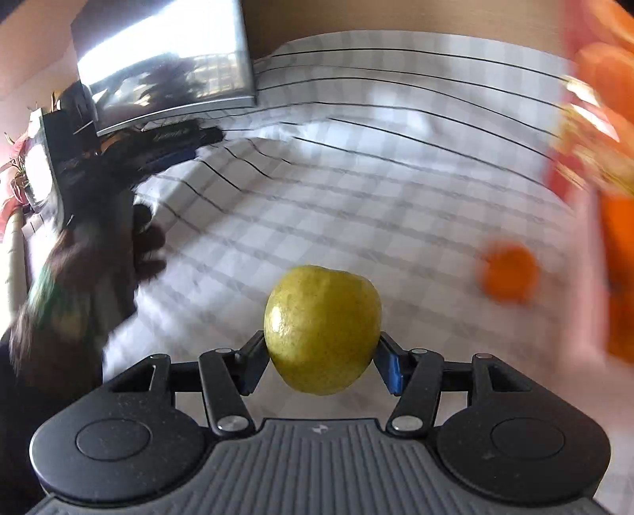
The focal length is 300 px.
> Camera's view: is rightward or leftward the way to push the yellow-green apple so it ends up touching the monitor?
Leftward.
> With left and right reversed by mistake, which of the orange fruit near <508, 273> or the yellow-green apple would be picked as 'the one on the left'?
The orange fruit.
> Assuming identical actual sizes, which would cover fewer pixels: the monitor or the yellow-green apple?
The monitor.
> After a horizontal flip of the image, would the orange fruit near <508, 273> sit on the left side of the monitor?
Yes.
